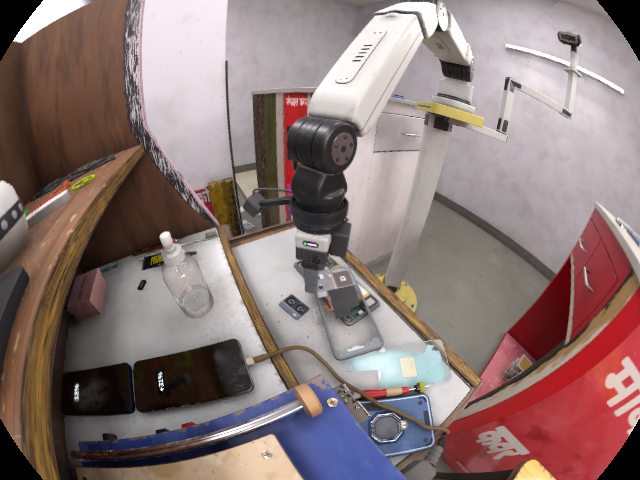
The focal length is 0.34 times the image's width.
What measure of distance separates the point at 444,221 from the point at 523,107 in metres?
1.425

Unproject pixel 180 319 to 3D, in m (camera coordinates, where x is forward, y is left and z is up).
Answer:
(0.256, 0.198, -0.113)

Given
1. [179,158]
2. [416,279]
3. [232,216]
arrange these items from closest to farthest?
[179,158] < [232,216] < [416,279]

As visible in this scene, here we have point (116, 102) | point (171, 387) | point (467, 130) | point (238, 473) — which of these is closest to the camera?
point (238, 473)

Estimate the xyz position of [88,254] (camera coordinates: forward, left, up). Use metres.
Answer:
(0.279, 0.485, -0.030)

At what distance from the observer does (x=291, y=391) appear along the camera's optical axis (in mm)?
142

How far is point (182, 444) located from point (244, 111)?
292.8 cm

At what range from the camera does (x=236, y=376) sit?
200 millimetres

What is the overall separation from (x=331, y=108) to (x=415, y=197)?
0.691 metres

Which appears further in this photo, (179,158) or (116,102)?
(179,158)

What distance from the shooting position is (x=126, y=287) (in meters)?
0.281

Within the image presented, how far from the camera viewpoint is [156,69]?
0.584 m

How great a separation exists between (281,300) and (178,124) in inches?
39.74

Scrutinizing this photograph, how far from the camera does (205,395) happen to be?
175 mm

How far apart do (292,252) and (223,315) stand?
201 mm

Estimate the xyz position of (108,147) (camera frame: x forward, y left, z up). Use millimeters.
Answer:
(227, 359, 157)

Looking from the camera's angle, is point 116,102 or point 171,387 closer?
point 171,387

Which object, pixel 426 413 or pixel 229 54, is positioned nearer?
pixel 426 413

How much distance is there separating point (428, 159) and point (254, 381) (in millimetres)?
798

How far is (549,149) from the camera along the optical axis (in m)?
1.027

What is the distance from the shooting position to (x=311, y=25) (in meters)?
1.934

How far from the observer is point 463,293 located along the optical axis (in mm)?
1232

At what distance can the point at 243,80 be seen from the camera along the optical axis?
80.66 inches
